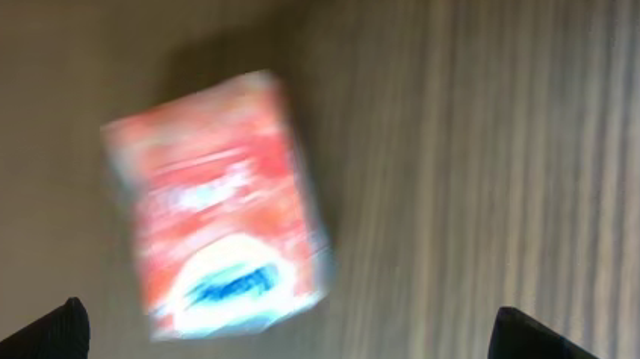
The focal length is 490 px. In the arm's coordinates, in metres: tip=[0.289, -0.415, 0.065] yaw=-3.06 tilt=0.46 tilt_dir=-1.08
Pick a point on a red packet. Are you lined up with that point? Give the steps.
Red packet: at (230, 241)
Spot straight below the gripper: (332, 251)
Offset right in the picture ≈ -0.027 m
Offset up in the picture ≈ 0.007 m
Picture right, in the arm's axes = (cos(yaw), sin(yaw)) = (cos(-3.06), sin(-3.06)) = (-0.997, -0.082)
Picture up, in the arm's axes = (-sin(yaw), cos(yaw)) = (0.082, -0.997)
Move = offset right × picture right + offset up × picture up = -0.027 × (-0.997, -0.082) + 0.007 × (0.082, -0.997) = (0.027, -0.005) m
Goal = tip + move = (0.289, -0.415) + (0.027, -0.005) = (0.316, -0.420) m
Length of the move = √(0.027² + (-0.005)²) = 0.027 m
Lined up (within 0.02 m)? 0.027 ≥ 0.02, so no
